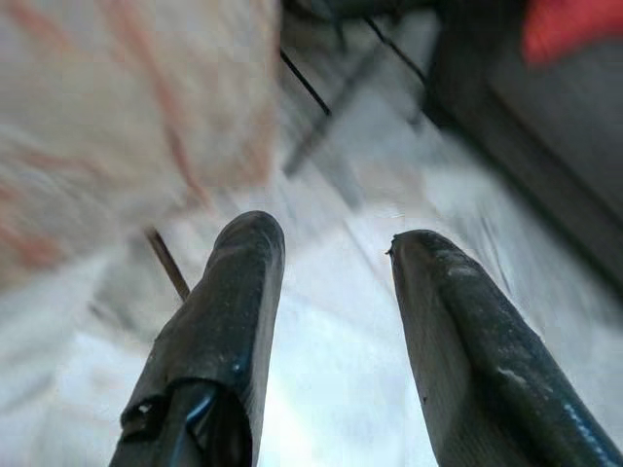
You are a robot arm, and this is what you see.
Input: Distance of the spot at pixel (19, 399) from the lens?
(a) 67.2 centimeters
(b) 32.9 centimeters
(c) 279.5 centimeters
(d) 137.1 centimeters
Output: a
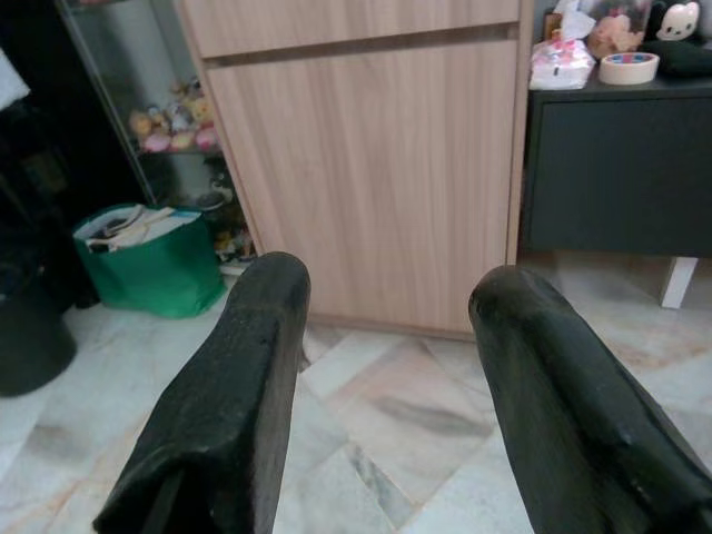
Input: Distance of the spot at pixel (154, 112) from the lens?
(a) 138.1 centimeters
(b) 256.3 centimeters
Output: a
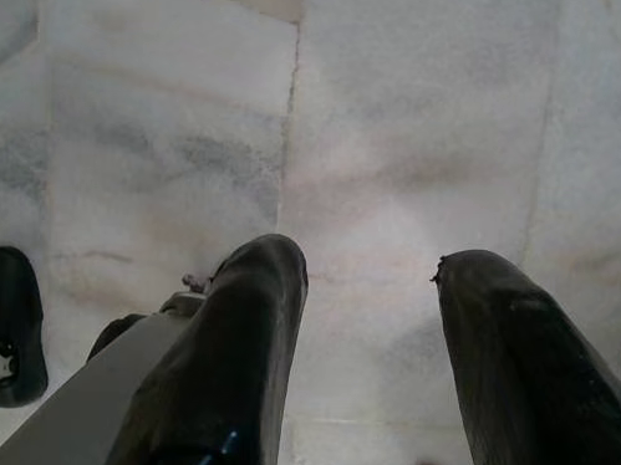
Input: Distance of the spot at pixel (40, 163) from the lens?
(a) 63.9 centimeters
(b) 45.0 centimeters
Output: a
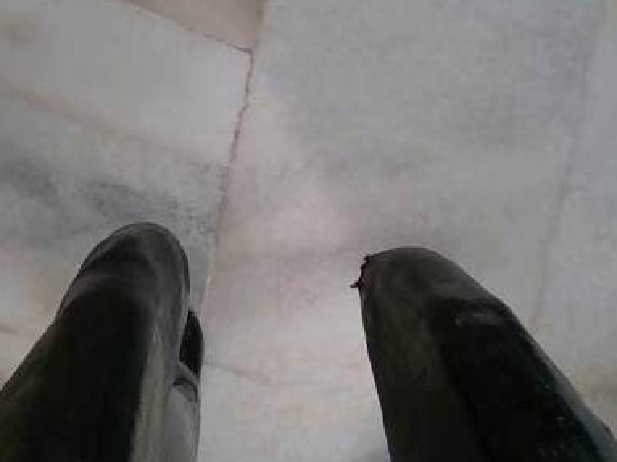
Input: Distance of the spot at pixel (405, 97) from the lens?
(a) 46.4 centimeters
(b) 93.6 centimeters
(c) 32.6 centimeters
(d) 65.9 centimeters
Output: d
